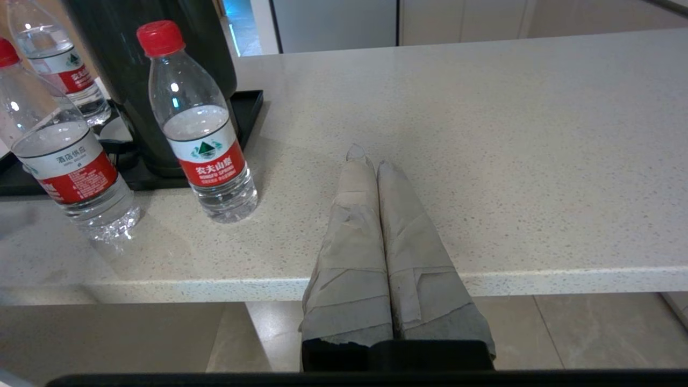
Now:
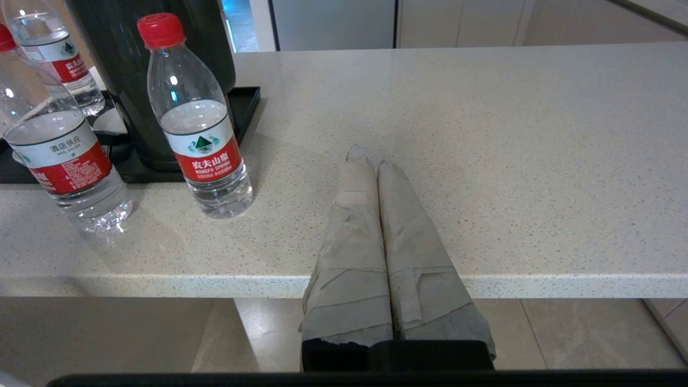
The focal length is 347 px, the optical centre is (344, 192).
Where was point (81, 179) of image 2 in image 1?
[88, 189]
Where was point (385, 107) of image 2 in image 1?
[388, 105]
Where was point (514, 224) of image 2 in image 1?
[521, 220]
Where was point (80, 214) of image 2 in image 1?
[89, 222]
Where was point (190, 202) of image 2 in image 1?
[196, 207]
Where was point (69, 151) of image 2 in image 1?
[75, 161]
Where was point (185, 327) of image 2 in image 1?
[197, 331]
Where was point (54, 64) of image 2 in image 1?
[60, 76]
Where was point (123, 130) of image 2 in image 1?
[129, 138]
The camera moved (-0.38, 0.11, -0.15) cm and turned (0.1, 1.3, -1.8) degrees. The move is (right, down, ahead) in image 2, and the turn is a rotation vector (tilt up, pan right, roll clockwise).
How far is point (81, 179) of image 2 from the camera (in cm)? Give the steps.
Match in image 1: (88, 189)
Lens distortion: small
Without the rotation = (88, 189) rotated by (-0.1, -1.3, 1.8) degrees = (76, 181)
Parallax in x = 76 - 81 = -5 px, too small to triangulate
Estimated depth ≈ 34.1 cm
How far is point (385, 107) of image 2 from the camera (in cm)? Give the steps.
Match in image 1: (388, 105)
Lens distortion: small
Without the rotation = (388, 105) rotated by (-0.1, -1.3, 1.8) degrees = (383, 107)
Parallax in x = 383 - 385 = -2 px, too small to triangulate
Estimated depth ≈ 55.3 cm
